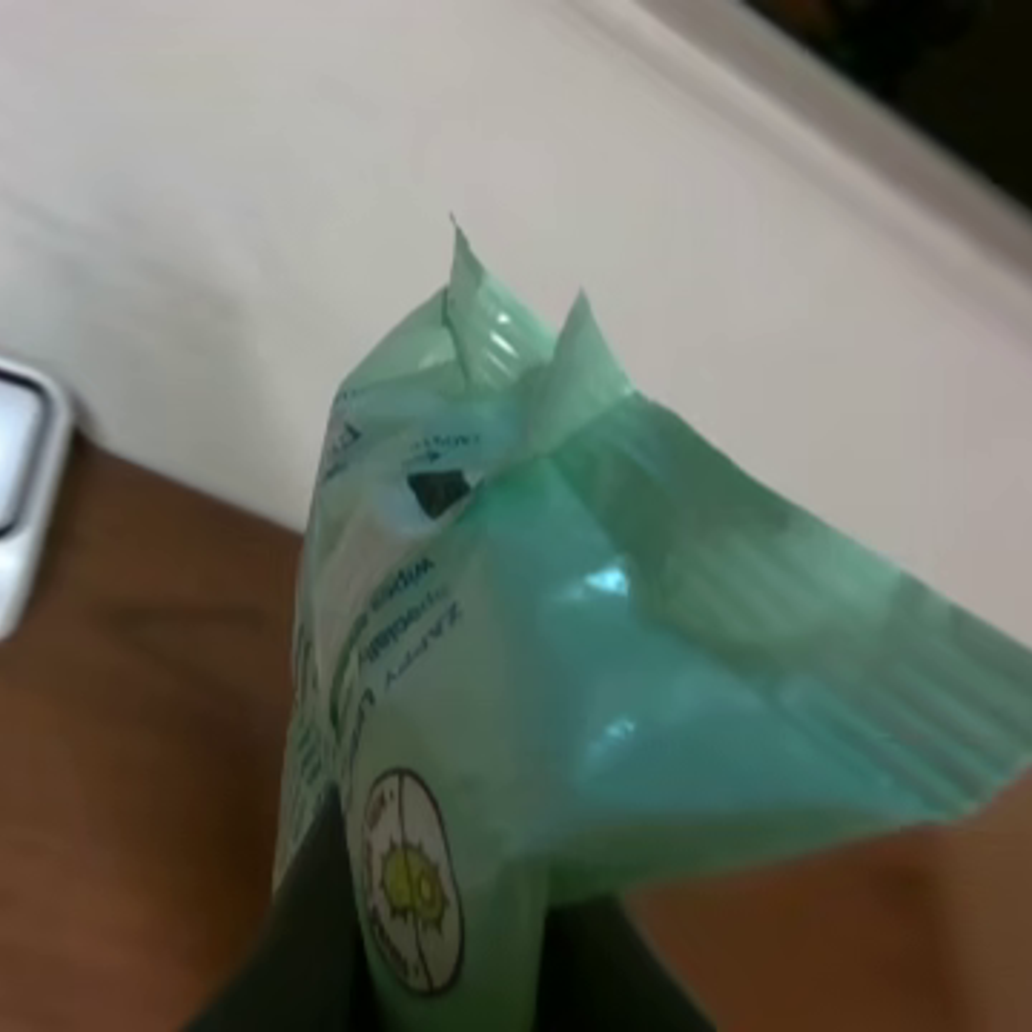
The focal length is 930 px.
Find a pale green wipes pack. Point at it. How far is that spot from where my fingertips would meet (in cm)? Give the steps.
Where the fingertips would meet: at (430, 854), depth: about 9.5 cm
Pale green wipes pack: at (643, 689), depth: about 6.6 cm
Forward = object depth - fingertip depth = 6.6 - 9.5 = -2.9 cm
Right of the fingertips: about 1.5 cm
Down from the fingertips: about -2.2 cm
Distance = sqrt(forward^2 + right^2 + down^2) = sqrt((-2.9)^2 + 1.5^2 + (-2.2)^2) = 3.9 cm
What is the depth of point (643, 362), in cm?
47.6
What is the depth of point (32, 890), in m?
0.418
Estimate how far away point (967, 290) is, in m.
0.426
